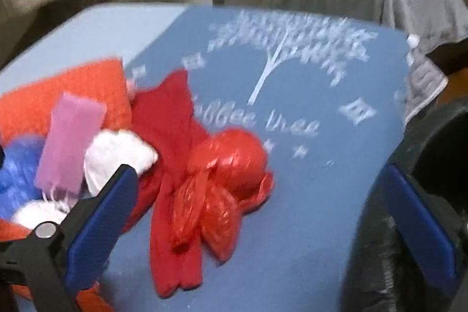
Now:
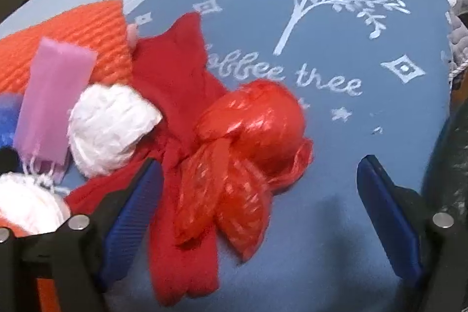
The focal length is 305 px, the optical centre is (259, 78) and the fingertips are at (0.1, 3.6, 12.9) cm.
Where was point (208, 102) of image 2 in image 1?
[194, 144]
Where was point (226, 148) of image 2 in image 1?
[205, 178]
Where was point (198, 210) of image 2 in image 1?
[186, 223]
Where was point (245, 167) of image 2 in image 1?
[220, 192]
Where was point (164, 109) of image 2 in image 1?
[159, 149]
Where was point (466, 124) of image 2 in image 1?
[404, 157]
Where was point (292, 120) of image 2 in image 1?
[255, 158]
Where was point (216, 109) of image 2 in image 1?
[199, 149]
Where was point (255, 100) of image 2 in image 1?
[227, 143]
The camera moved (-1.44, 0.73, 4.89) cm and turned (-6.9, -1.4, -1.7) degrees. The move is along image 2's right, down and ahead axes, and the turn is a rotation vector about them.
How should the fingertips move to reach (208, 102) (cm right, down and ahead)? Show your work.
Same point in image 1: (194, 144)
Lens distortion: small
Without the rotation = (194, 144) rotated by (6.9, 1.4, 1.7) degrees = (202, 104)
Parallax in x = 202 − 208 = -6 px, too small to triangulate
Depth by eye ≈ 18.7 cm
Right of the camera = (x − centre x) × depth ÷ focal length = (208 − 259) × 18.7 ÷ 305 = -3.1 cm
Down from the camera = (y − centre y) × depth ÷ focal length = (102 − 78) × 18.7 ÷ 305 = 1.5 cm
From the fingertips = (right, down, depth) − fingertips = (-3.1, 1.5, 18.7) − (0.1, 3.6, 12.9) = (-3.2, -2.1, 5.8) cm
Is that point where the fingertips would close? no
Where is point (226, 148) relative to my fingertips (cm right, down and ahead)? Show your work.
Same point in image 1: (205, 178)
Lens distortion: too large to triangulate
Depth by eye ≈ 12.6 cm
Right of the camera = (x − centre x) × depth ÷ focal length = (226 − 259) × 12.6 ÷ 305 = -1.4 cm
Down from the camera = (y − centre y) × depth ÷ focal length = (148 − 78) × 12.6 ÷ 305 = 2.9 cm
From the fingertips = (right, down, depth) − fingertips = (-1.4, 2.9, 12.6) − (0.1, 3.6, 12.9) = (-1.5, -0.7, -0.3) cm
Is that point where the fingertips would close? yes
